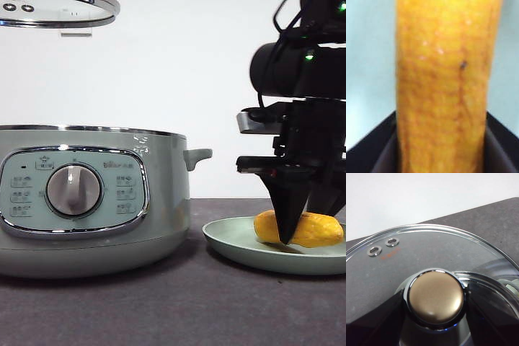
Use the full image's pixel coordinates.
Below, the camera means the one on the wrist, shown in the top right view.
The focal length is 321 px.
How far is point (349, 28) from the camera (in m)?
0.146
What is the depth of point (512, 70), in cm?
15.0
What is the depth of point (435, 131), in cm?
9.7
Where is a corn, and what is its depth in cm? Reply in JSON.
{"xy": [448, 72], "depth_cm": 9.4}
